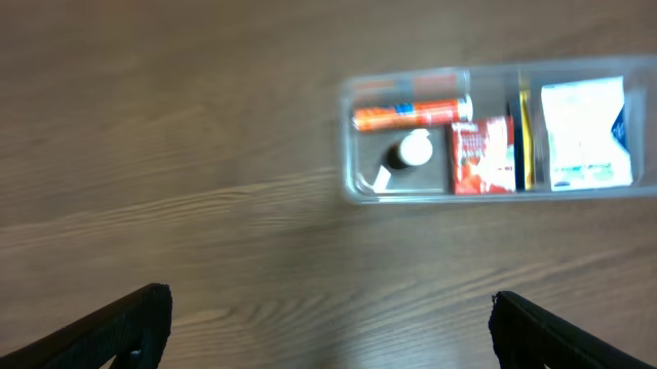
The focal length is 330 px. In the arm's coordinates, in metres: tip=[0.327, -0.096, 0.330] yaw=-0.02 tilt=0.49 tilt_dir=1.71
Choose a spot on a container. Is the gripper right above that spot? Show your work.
Container: at (377, 183)
Spot straight below the gripper: (351, 220)
Offset right in the image ≈ 0.032 m
Offset up in the image ≈ 0.048 m
Image right, in the arm's axes = (cos(yaw), sin(yaw)) = (cos(-0.02), sin(-0.02)) = (1.000, -0.020)
Image up, in the arm's axes = (-sin(yaw), cos(yaw)) = (0.020, 1.000)
Move = offset right × image right + offset up × image up = 0.032 × (1.000, -0.020) + 0.048 × (0.020, 1.000) = (0.033, 0.047) m
Goal = tip + move = (0.327, -0.096) + (0.033, 0.047) = (0.360, -0.049) m
Length of the move = √(0.033² + 0.047²) = 0.057 m
Lined up (within 0.02 m)? 0.057 ≥ 0.02, so no
